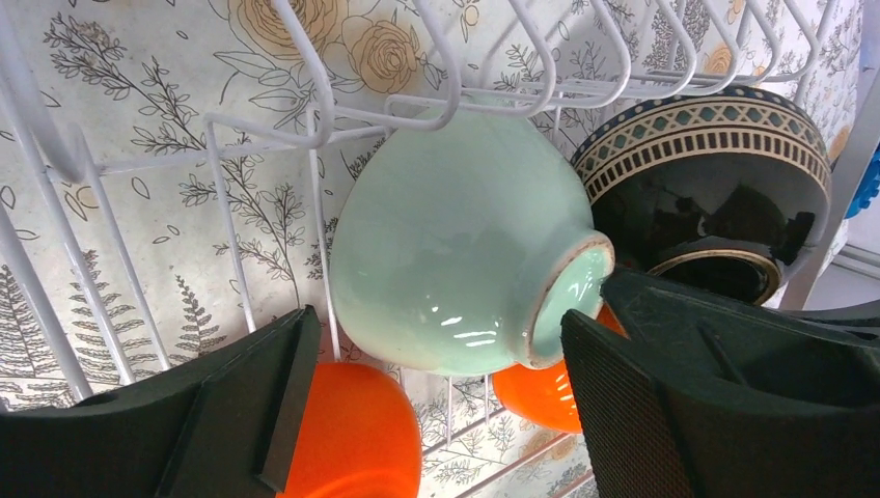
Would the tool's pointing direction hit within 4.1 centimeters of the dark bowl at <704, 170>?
No
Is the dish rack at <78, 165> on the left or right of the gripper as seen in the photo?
Left
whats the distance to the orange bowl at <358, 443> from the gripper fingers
6.9 centimeters
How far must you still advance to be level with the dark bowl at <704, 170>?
4.6 centimeters
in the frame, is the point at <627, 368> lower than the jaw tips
Yes
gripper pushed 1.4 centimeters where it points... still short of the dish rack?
Yes
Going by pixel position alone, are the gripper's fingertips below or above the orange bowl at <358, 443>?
Above
